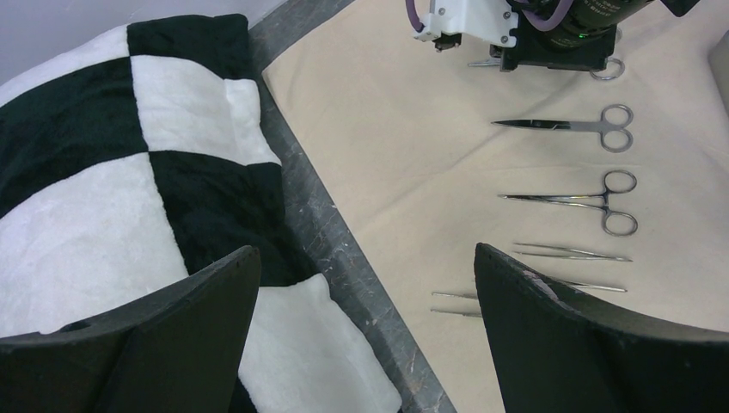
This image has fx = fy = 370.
Depth to the dark grey table strip @ <344, 249>, please. A rough figure will do. Answer in a sentence. I'd say 0.43 m.
State whether the dark grey table strip @ <344, 249> appears left or right of the gripper. Tell me briefly. Left, as far as I can tell.
